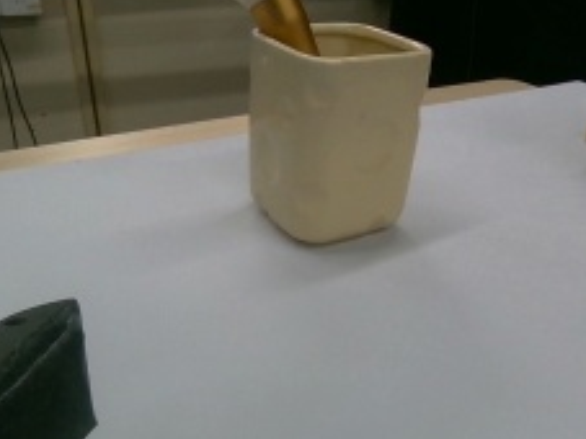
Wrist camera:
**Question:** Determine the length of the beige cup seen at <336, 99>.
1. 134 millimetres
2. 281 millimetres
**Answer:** 1.

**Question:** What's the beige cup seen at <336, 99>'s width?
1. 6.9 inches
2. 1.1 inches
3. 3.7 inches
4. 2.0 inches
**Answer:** 3.

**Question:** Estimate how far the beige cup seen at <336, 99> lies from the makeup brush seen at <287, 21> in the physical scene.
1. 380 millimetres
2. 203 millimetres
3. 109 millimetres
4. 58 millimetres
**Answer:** 4.

